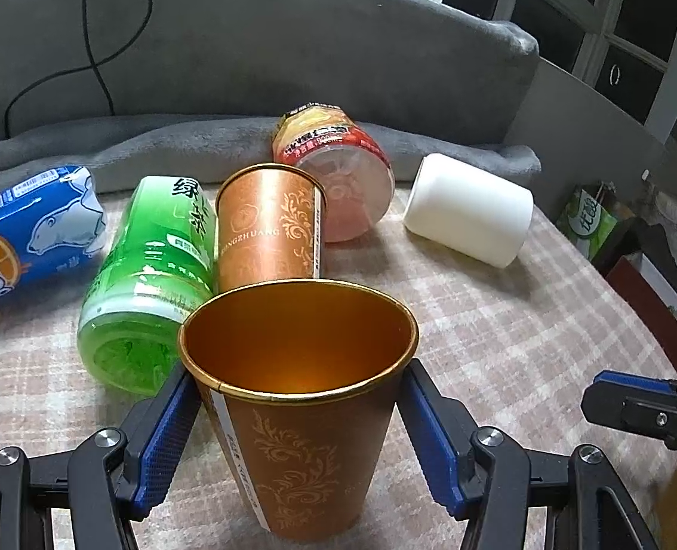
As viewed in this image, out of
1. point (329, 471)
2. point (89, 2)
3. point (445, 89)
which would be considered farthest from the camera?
point (445, 89)

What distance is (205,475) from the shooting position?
0.139m

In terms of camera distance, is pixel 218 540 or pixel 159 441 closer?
pixel 159 441

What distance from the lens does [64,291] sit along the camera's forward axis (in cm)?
18.3

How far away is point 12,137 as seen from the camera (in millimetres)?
218

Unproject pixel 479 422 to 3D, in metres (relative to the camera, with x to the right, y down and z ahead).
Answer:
(0.084, 0.085, 0.192)

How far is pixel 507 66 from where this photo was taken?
14.60 inches

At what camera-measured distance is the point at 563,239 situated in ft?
1.273

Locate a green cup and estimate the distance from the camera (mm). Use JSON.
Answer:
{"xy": [148, 278], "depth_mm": 133}

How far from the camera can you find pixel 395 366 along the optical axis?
0.094 meters

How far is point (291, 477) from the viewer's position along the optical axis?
93 mm

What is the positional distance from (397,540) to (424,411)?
95 millimetres

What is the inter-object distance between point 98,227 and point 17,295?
0.251ft

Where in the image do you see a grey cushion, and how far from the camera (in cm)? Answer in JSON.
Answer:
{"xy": [199, 70], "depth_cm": 26.3}

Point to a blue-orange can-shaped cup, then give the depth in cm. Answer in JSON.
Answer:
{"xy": [8, 243], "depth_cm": 13.9}

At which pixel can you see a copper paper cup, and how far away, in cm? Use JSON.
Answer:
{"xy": [300, 405], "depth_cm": 7.8}

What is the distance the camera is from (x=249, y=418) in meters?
0.082

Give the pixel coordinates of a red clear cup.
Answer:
(335,171)

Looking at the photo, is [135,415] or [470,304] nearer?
[135,415]

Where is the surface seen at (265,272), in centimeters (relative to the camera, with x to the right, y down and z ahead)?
(-3.4, -0.1, 16.8)

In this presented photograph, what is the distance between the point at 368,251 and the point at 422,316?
0.228 ft

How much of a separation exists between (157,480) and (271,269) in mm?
114
